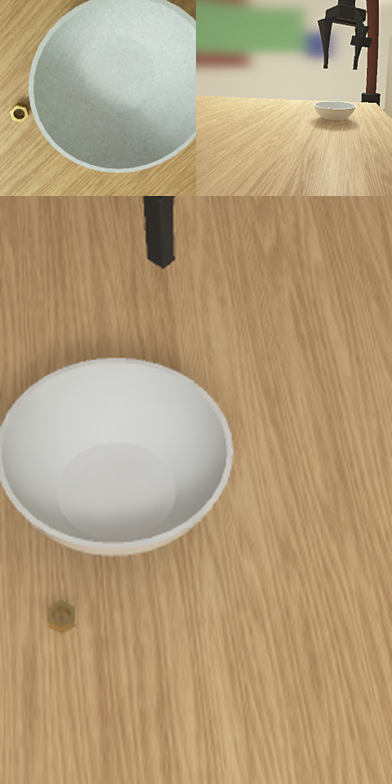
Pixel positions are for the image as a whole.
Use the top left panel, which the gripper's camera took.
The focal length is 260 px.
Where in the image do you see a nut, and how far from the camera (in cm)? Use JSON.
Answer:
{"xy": [17, 116], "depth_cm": 20.3}

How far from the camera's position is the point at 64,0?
0.180m

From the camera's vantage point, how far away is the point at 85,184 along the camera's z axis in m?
0.235

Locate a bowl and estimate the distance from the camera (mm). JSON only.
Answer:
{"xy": [123, 82], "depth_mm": 201}

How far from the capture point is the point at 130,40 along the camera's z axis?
0.190m

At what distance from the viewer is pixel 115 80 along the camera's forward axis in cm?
20.0

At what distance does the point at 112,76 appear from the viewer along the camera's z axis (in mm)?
199

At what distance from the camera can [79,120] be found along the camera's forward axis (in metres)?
0.198

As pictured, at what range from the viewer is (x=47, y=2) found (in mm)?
179

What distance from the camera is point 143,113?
0.206 m
